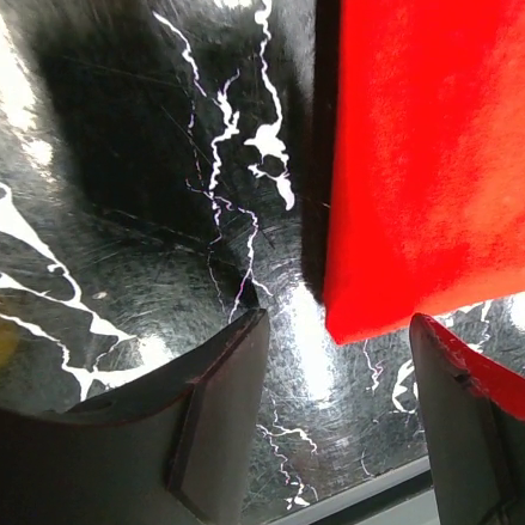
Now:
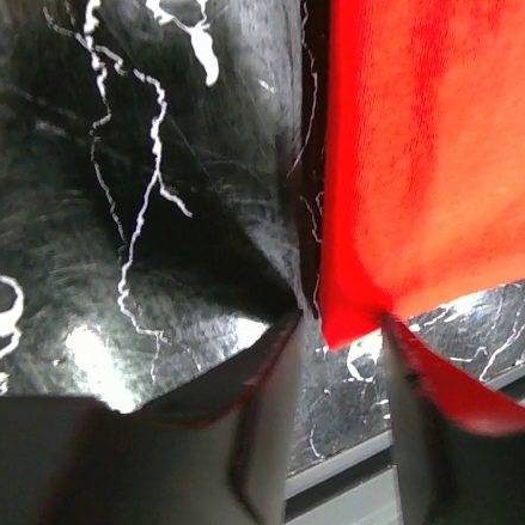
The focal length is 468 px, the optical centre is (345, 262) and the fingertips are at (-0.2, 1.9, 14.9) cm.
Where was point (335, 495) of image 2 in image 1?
[384, 509]
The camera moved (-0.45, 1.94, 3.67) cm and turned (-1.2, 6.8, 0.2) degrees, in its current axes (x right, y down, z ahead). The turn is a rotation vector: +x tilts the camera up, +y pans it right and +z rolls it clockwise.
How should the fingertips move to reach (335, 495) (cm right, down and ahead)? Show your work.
In image 1: (384, 509)
Lens distortion: small
Corrected for the turn = (384, 509) rotated by (1.2, -6.8, -0.2) degrees = (329, 496)
Shift in x = 329 - 335 = -6 px, too small to triangulate
Depth by eye ≈ 24.3 cm
Right of the camera = (x - centre x) × depth / focal length = (335 - 345) × 24.3 / 468 = -0.5 cm
Down from the camera = (y - centre y) × depth / focal length = (495 - 262) × 24.3 / 468 = 12.1 cm
From the fingertips = (right, down, depth) - fingertips = (-0.5, 12.1, 24.3) - (-0.2, 1.9, 14.9) = (-0.3, 10.2, 9.4) cm
Between the fingers? no
